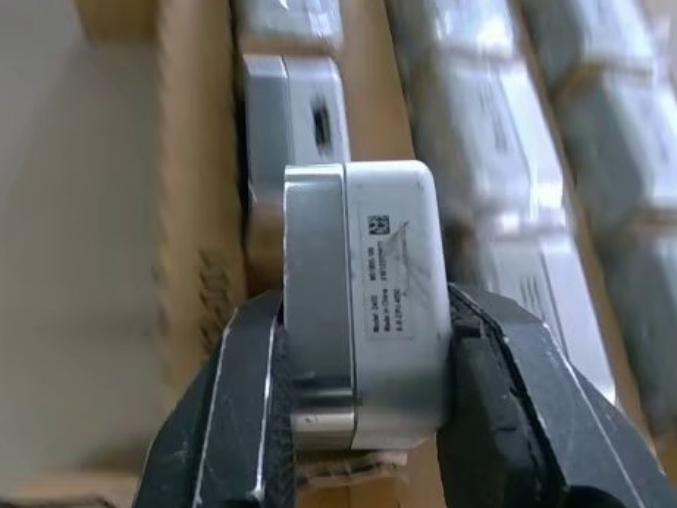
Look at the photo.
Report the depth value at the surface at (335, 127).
Close to 0.128 m.
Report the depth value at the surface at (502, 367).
Close to 0.072 m.
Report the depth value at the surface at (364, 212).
Close to 0.090 m.
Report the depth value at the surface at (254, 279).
Close to 0.121 m.
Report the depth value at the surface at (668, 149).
Close to 0.147 m.
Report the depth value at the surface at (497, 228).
Close to 0.133 m.
